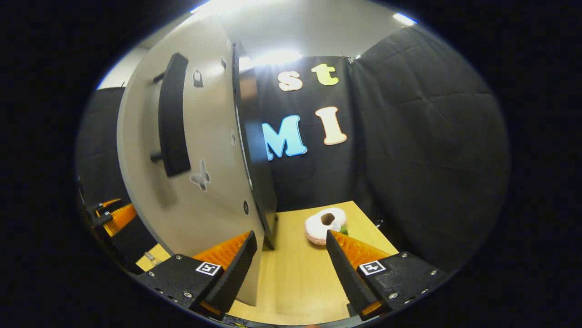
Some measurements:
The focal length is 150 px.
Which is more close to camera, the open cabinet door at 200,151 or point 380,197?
The open cabinet door at 200,151
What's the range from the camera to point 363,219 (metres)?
0.597 m
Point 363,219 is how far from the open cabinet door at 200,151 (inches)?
27.6 in
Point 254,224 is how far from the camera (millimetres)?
362 mm
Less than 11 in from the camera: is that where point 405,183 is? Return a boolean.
False
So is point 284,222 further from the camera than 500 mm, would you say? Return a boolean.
True
